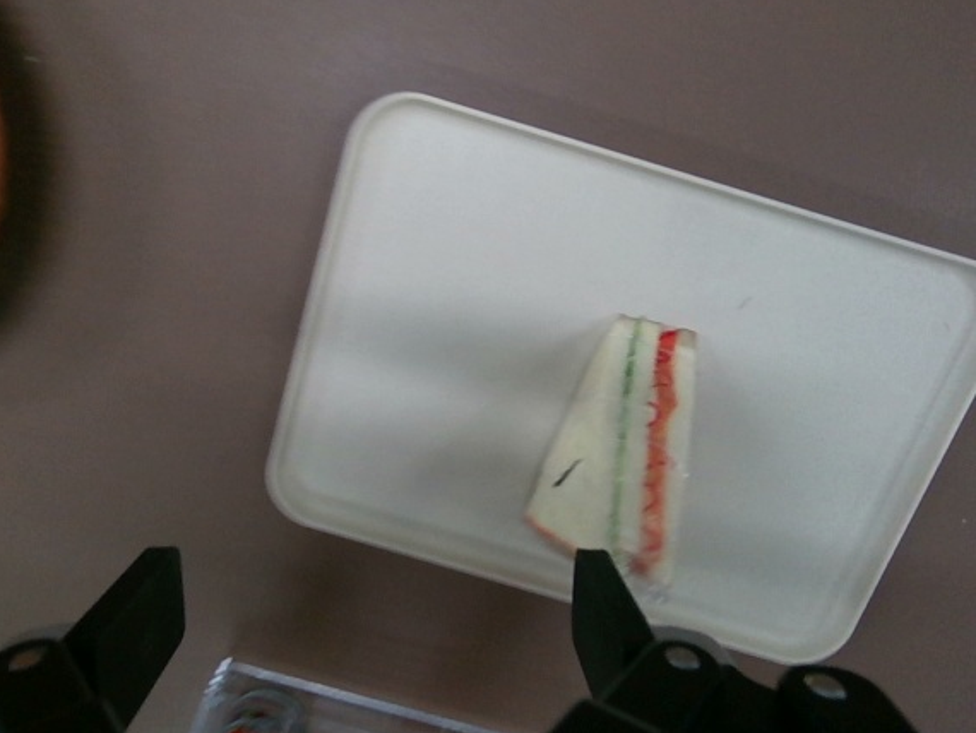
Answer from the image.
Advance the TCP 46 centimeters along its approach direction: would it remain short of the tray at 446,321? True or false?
false

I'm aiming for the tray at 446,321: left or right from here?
right

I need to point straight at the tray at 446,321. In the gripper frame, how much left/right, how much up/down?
right: 2.1 centimeters, up: 2.7 centimeters

